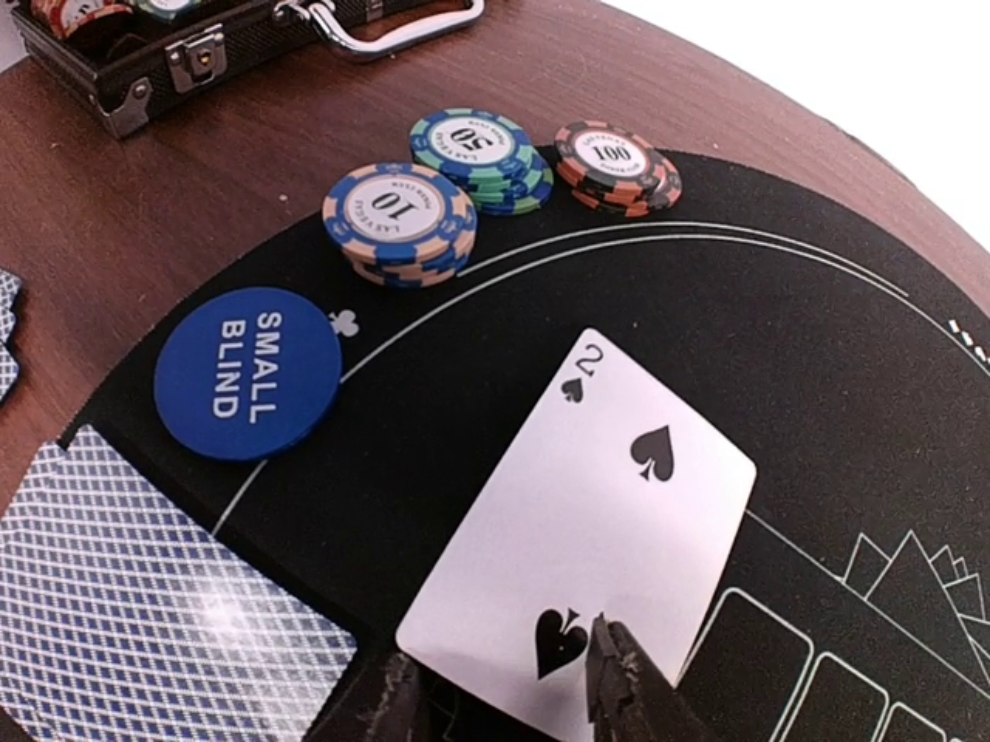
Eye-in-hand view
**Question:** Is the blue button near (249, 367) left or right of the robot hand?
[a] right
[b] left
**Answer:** [b]

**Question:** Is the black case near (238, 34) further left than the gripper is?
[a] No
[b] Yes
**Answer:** [b]

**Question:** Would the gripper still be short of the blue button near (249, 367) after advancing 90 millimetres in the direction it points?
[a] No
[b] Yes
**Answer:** [a]

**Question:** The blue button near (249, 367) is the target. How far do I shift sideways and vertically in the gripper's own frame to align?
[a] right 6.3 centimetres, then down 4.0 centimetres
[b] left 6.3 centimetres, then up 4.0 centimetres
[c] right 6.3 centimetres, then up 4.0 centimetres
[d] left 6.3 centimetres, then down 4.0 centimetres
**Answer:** [b]

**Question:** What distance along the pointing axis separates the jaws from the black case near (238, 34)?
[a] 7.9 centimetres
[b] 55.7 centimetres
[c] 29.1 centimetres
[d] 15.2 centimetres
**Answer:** [d]

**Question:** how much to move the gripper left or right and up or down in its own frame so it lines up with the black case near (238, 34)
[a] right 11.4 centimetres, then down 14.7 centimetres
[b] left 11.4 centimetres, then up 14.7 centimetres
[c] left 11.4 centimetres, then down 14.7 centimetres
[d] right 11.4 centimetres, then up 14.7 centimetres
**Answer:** [b]

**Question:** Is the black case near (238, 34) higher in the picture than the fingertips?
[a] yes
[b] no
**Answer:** [a]

